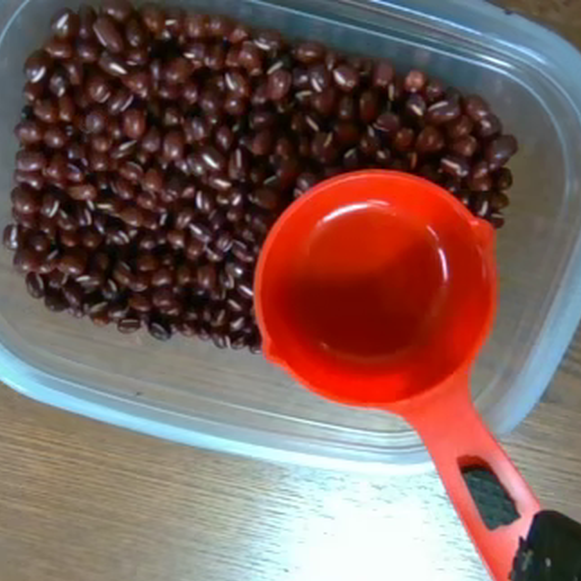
[request] What about the empty red scoop at (376, 286), within 10 cm of the jaw tips?
[reply] Yes.
